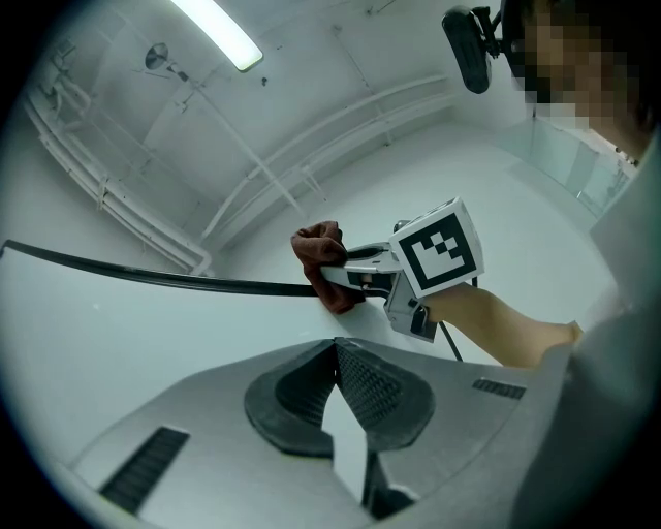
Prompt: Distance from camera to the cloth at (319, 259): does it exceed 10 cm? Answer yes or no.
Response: Yes

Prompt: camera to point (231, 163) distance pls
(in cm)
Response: Approximately 154.5 cm

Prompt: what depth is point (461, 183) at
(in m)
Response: Approximately 0.936 m

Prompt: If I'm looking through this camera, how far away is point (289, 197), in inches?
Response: Approximately 54.1 in

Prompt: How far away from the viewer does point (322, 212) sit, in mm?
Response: Approximately 1569 mm

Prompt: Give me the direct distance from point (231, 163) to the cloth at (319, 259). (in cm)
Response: Approximately 218.8 cm

